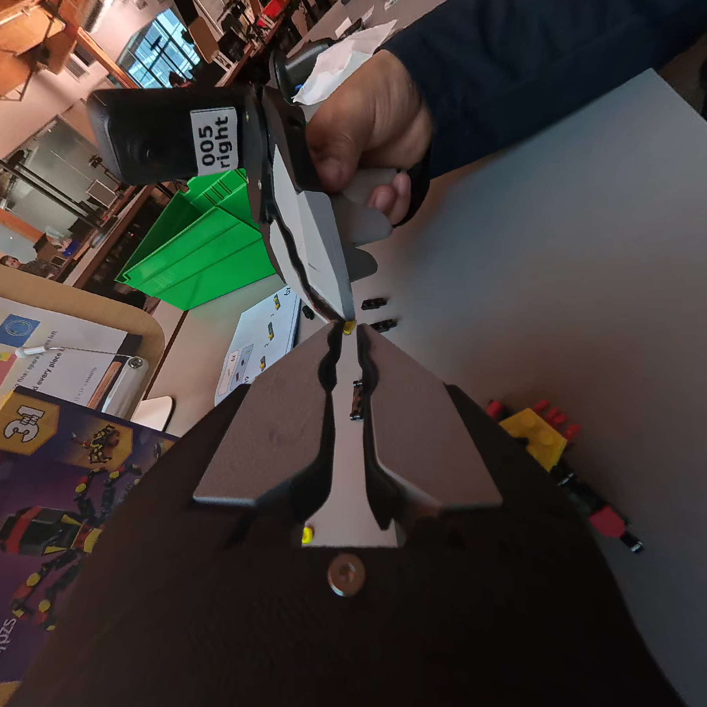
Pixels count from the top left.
Give the depth of the spot at x=539, y=369 relative to the camera.
~15.8 centimetres

Compute the depth of the spot at x=568, y=431 in camera coordinates.
~11.0 centimetres

The spot at x=231, y=209 is how far from the camera?
~52.7 centimetres

